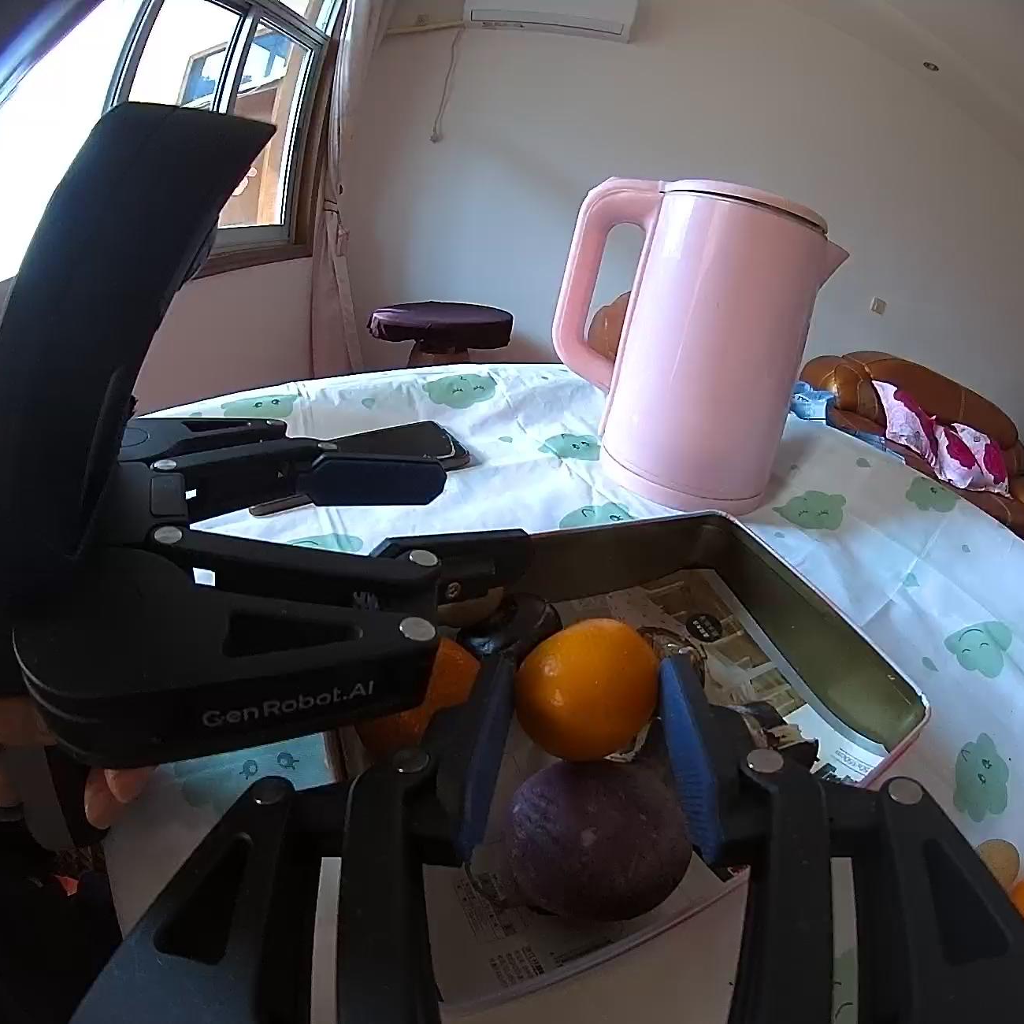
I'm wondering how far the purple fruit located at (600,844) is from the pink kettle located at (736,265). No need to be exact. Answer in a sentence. A string stretched from the pink kettle located at (736,265) to the purple fruit located at (600,844) would measure 30 cm.
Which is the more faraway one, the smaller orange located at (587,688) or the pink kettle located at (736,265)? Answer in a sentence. Seen from the camera, of the smaller orange located at (587,688) and the pink kettle located at (736,265) the further one is the pink kettle.
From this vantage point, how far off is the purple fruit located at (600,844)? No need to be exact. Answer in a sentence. From the lens, the purple fruit located at (600,844) is about 9 cm away.
